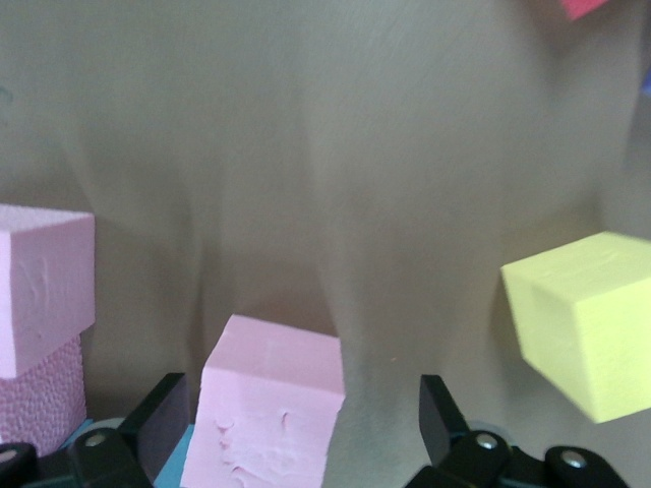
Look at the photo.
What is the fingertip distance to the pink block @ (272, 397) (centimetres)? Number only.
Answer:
1.3
